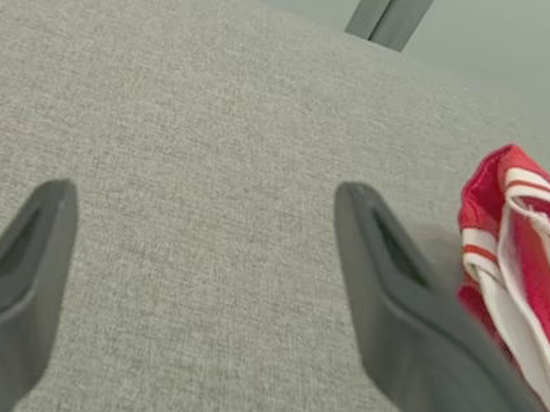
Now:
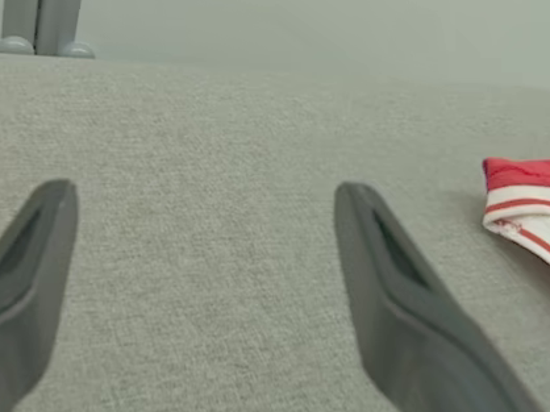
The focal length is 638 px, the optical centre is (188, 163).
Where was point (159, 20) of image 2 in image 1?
[478, 60]
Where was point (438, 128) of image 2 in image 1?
out of view
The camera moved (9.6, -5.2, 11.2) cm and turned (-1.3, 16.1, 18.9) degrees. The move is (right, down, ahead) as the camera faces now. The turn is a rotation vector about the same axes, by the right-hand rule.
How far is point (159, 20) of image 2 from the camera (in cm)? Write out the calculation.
Match in image 1: (478, 60)
Lens distortion: small
Without the rotation = (478, 60) rotated by (1.3, -16.1, -18.9) degrees = (239, -1)
Shift in x = 239 - 159 = 80 px
Pixels from centre = 239 - 188 = 51 px
Depth = (focal length * move right - pixels from centre * move ahead) / shift = (638 * 9.6 - 51 * 11.2) / 80 = (6124.8 - 571.2) / 80 = 5553.6 / 80 = 69.4 cm
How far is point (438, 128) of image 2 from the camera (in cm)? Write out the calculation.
Match in image 1: out of view, so can't triangulate
Estimated depth: about 39.6 cm
